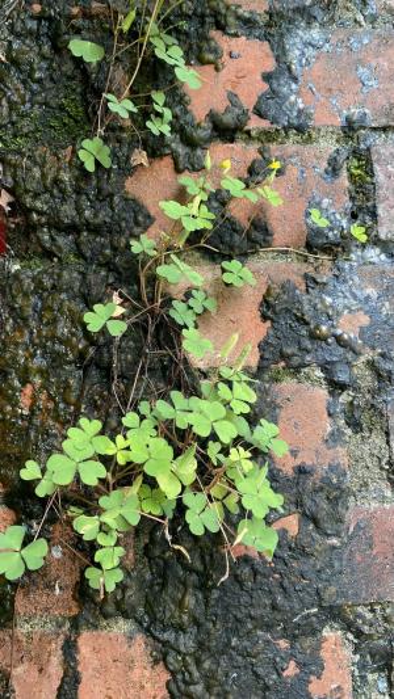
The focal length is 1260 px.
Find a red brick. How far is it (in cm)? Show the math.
Pixel: (244, 211)
Edge pixels: (126, 188), (347, 190)
Apparent span = √((347 - 126)² + (190 - 188)²) = 221 px
Actual span ≈ 13.2 cm
Distance = focal length · actual span / apparent span = 1260 · 13.2 / 221 = 75.3 cm
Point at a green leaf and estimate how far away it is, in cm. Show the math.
Pixel: (258, 535)
Edge pixels: (239, 522), (275, 548)
Apparent span = √((275 - 239)² + (548 - 522)²) = 44 px
Actual span ≈ 2.5 cm
Distance = focal length · actual span / apparent span = 1260 · 2.5 / 44 = 71.6 cm
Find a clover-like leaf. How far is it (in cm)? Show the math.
Pixel: (120, 508)
Edge pixels: (100, 516), (138, 504)
Apparent span = √((138 - 100)² + (516 - 504)²) = 40 px
Actual span ≈ 2.2 cm
Distance = focal length · actual span / apparent span = 1260 · 2.2 / 40 = 69.3 cm
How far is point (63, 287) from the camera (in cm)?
74.2
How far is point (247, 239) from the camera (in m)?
0.76
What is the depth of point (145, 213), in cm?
75.2
